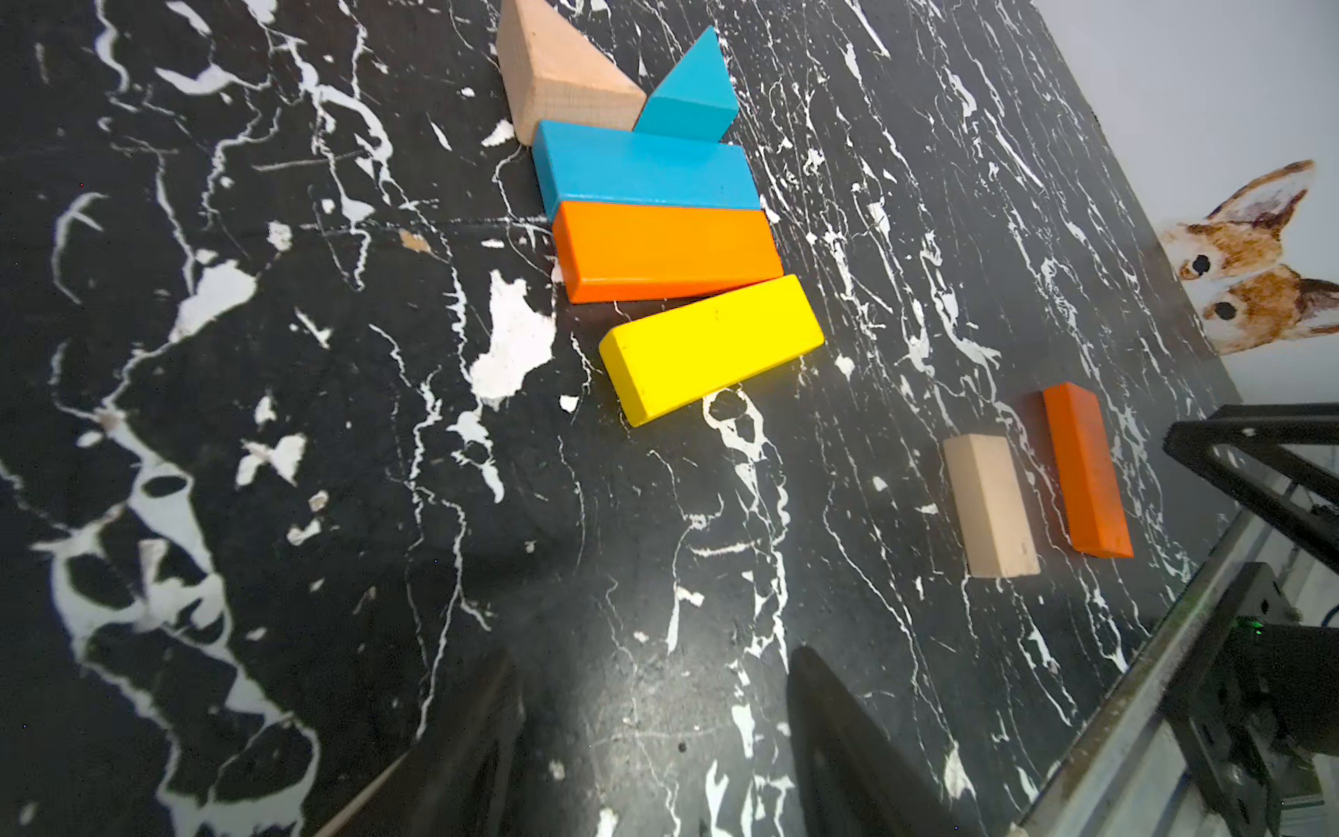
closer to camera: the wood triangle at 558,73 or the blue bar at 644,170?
The wood triangle.
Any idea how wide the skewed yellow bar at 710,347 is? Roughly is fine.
30 millimeters.
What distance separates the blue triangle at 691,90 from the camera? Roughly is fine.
173 millimeters.
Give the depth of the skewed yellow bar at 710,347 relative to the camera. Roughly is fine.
165 millimeters.
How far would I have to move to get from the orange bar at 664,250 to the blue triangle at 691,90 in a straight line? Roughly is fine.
58 millimeters.
